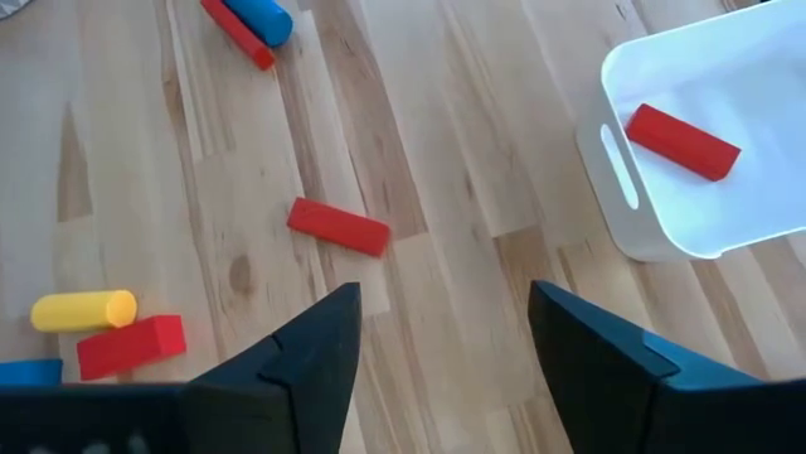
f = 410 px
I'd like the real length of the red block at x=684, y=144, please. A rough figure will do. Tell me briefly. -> Around 0.08 m, longest side.
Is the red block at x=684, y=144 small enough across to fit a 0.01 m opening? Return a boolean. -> false
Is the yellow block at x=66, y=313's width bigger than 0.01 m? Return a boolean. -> true
